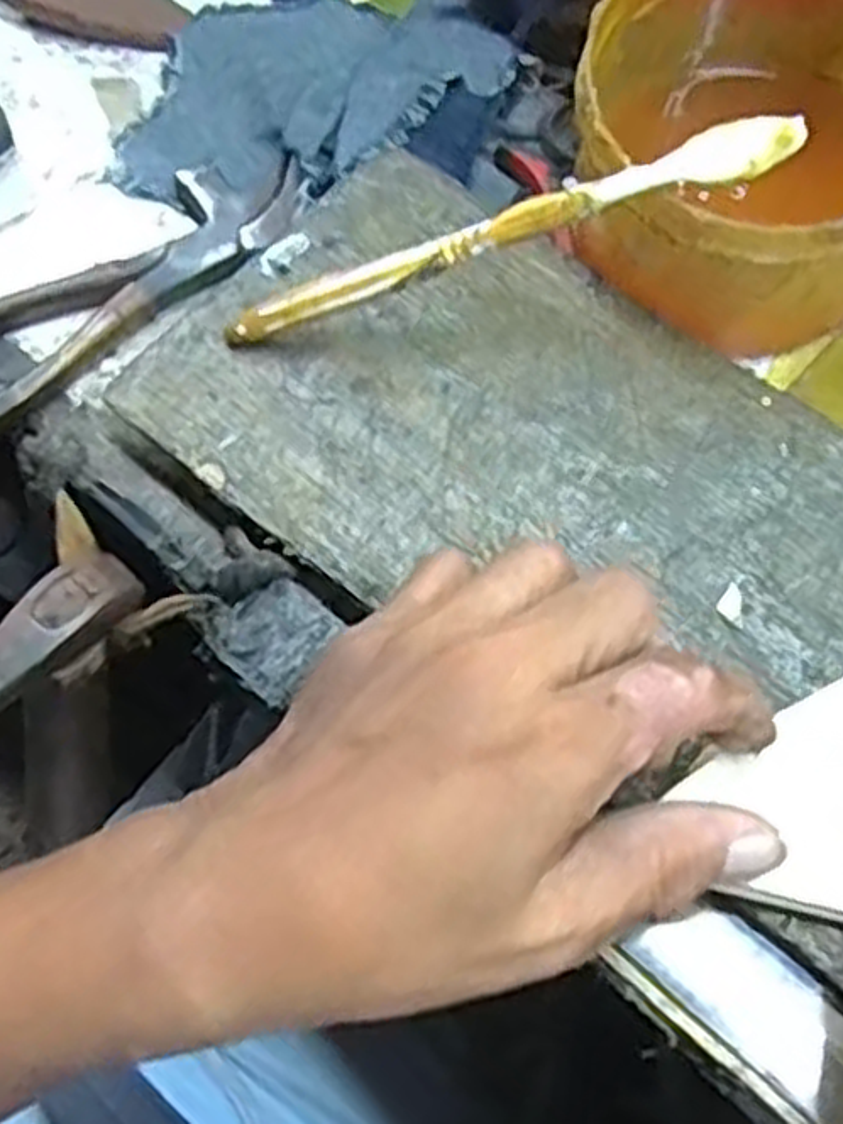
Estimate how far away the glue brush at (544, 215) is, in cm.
35.5
